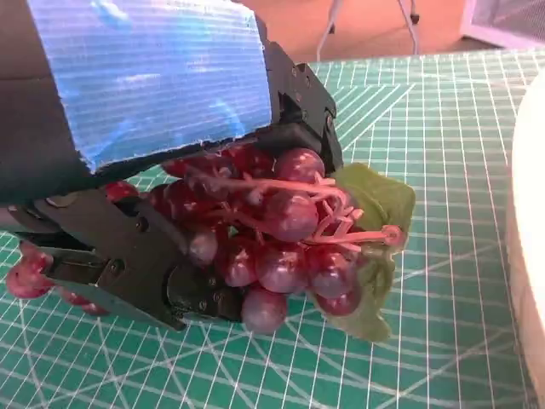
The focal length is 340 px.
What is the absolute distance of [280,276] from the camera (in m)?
0.10

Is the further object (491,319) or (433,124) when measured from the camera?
(433,124)

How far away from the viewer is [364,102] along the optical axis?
8.86 inches

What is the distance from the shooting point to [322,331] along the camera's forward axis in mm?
131

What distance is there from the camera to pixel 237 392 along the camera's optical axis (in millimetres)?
123

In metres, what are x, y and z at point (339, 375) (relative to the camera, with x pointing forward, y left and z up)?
(0.119, -0.024, -0.061)

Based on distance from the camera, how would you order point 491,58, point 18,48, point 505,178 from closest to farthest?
1. point 18,48
2. point 505,178
3. point 491,58

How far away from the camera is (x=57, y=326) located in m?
0.16

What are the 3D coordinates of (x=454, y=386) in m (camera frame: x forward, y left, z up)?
(0.110, -0.061, -0.060)

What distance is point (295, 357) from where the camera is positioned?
0.13 m

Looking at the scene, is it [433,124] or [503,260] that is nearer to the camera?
[503,260]

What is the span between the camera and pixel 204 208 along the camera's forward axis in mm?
110

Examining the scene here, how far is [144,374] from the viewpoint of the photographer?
0.442 feet

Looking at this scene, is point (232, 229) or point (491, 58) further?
point (491, 58)

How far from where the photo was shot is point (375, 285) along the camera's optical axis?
0.11 m

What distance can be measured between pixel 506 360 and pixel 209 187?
0.379ft

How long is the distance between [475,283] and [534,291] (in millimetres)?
64

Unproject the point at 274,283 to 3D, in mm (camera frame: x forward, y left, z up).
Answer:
(103, -1, -24)

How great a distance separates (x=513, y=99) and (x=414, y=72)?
6.6 centimetres

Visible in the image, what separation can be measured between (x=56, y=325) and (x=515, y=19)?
6.097 ft

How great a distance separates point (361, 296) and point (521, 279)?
0.04m

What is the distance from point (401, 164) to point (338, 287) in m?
0.11

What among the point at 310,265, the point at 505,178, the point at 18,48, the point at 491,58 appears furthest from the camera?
the point at 491,58
